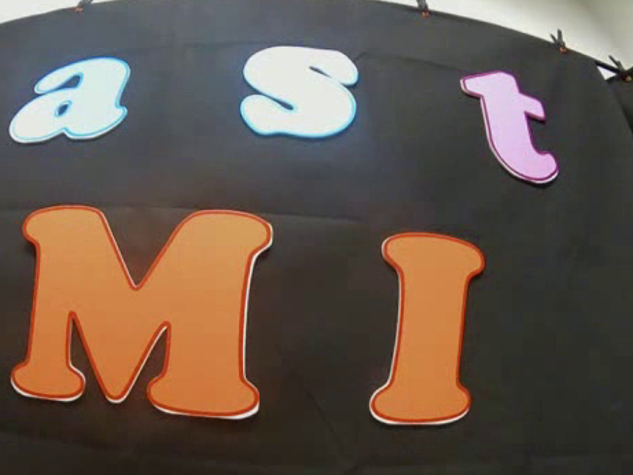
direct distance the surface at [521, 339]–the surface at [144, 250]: 55.0 cm
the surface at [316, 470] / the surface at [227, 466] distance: 12.1 cm
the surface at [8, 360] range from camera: 49.1 cm
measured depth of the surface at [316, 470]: 50.3 cm
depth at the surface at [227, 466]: 49.3 cm
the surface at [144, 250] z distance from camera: 55.2 cm
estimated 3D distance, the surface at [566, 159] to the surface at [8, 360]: 98.7 cm
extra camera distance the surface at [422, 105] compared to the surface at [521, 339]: 10.2 cm
